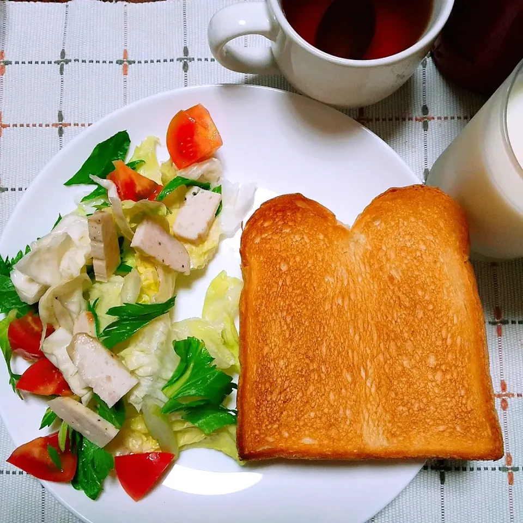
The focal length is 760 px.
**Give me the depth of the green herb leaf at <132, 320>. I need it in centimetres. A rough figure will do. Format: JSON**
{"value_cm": 37}

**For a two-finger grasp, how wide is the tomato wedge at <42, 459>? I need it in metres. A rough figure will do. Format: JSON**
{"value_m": 0.02}

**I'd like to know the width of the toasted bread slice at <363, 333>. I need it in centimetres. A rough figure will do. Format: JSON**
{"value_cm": 12}

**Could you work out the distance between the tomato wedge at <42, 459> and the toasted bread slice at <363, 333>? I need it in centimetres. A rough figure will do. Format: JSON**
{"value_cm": 17}

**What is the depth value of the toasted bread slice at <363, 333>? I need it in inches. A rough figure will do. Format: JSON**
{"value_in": 15}

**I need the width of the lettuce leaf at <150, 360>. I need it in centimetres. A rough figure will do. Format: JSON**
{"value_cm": 3}

